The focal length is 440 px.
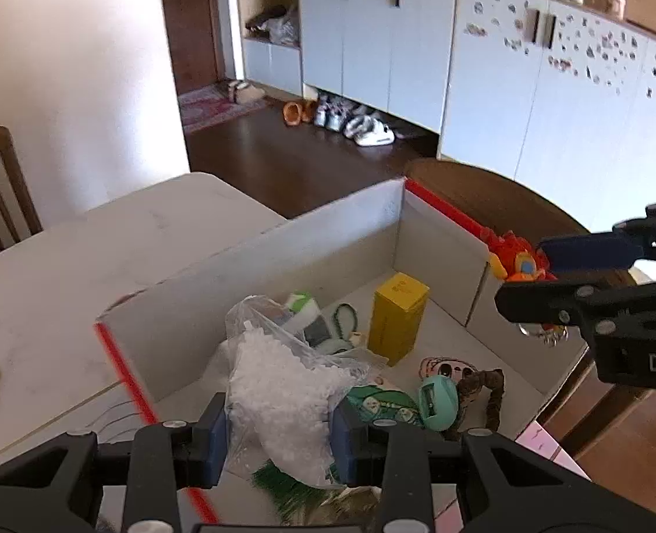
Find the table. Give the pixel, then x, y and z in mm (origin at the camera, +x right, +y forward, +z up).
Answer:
[22,290], at (-349, 414, -22)

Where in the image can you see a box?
[261, 284]

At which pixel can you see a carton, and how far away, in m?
(396, 316), 0.324 m

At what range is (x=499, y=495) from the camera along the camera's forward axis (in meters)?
0.066

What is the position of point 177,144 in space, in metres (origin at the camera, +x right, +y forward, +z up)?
(-0.481, 1.334, 0.409)

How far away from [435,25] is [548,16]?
553 mm

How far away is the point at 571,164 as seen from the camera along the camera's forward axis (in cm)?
159.4

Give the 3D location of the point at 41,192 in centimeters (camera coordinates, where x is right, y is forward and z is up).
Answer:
(-82.0, 105.7, 23.4)

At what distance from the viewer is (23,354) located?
1.148 feet

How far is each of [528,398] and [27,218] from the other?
1.185m

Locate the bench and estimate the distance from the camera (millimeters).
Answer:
[10,319], 381 millimeters

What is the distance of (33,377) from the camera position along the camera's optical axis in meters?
0.332

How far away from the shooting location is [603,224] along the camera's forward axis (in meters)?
1.599

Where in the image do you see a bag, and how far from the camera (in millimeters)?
[289,395], 147 millimeters

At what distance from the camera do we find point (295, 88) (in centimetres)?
264.8

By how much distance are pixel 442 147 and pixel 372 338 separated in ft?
6.257

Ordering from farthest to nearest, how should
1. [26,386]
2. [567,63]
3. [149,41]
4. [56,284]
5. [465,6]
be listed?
[465,6] → [567,63] → [149,41] → [56,284] → [26,386]

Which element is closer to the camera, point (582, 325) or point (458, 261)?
point (582, 325)

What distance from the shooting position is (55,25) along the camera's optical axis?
84.4 centimetres

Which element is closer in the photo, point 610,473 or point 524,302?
point 524,302

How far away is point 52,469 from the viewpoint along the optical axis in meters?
0.072

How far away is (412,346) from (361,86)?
215.9 cm
